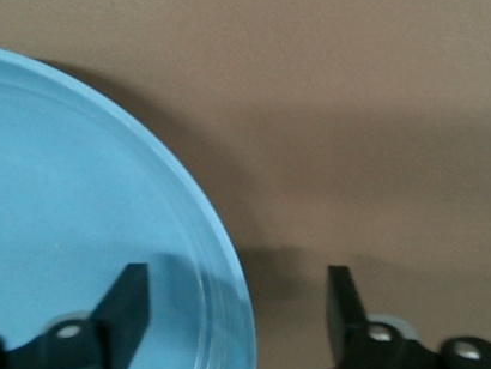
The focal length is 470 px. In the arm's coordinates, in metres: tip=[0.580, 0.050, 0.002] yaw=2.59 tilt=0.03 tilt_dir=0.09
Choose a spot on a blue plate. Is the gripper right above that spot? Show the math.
Blue plate: pixel (26, 188)
Going straight down, the gripper lands at: (240, 288)
Gap right in the picture ~ -0.076 m
Gap up in the picture ~ 0.036 m
Picture right, in the arm's axes = (cos(yaw), sin(yaw)) = (cos(2.59), sin(2.59)) = (-0.852, 0.524)
Picture up, in the arm's axes = (-sin(yaw), cos(yaw)) = (-0.524, -0.852)
Move = gap right * picture right + gap up * picture up = -0.076 * (-0.852, 0.524) + 0.036 * (-0.524, -0.852) = (0.046, -0.070) m
Goal = tip + move = (0.580, 0.050) + (0.046, -0.070) = (0.626, -0.020) m
Distance to move = sqrt(0.046**2 + (-0.070)**2) = 0.084 m
Lined up (within 0.02 m)? 0.084 >= 0.02, so no
